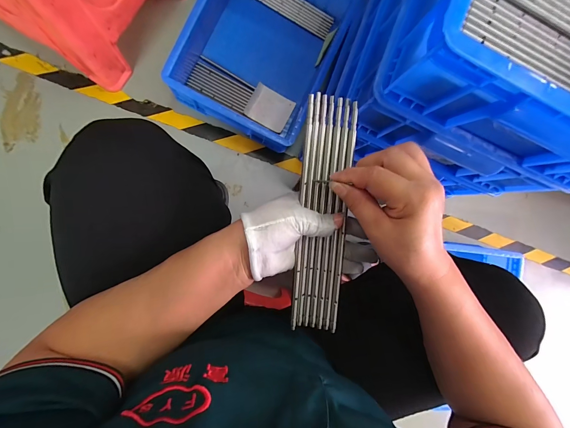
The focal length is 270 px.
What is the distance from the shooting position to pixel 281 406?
7.16 inches

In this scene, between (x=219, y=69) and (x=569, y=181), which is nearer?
(x=569, y=181)

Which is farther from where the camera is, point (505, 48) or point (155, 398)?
point (505, 48)

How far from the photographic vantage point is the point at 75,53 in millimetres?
502

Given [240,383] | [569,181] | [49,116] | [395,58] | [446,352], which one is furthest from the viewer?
[49,116]

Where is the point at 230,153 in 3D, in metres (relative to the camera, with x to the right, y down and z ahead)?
(-0.136, -0.153, 0.676)

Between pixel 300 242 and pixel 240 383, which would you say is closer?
pixel 240 383

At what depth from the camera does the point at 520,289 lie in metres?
0.339

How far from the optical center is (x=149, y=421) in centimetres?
14.9

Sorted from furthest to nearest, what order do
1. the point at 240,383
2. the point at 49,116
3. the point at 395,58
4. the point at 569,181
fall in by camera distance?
the point at 49,116 → the point at 569,181 → the point at 395,58 → the point at 240,383

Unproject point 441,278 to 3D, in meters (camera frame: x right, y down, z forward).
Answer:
(0.138, 0.057, 0.238)

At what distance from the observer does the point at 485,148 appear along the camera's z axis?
0.322 meters

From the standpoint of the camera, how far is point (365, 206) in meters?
0.244

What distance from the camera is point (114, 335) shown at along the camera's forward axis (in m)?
0.235

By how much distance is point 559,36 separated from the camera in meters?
0.277

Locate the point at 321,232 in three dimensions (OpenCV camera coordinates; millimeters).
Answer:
(37, 18, 270)

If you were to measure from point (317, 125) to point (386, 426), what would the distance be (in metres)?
0.265

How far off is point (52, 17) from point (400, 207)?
0.581 metres

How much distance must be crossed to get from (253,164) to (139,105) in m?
0.298

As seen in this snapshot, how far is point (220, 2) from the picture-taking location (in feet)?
2.007

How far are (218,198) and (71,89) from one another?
54.3 centimetres

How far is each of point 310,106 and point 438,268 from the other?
0.633 ft

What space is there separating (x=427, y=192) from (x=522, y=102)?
0.119 metres
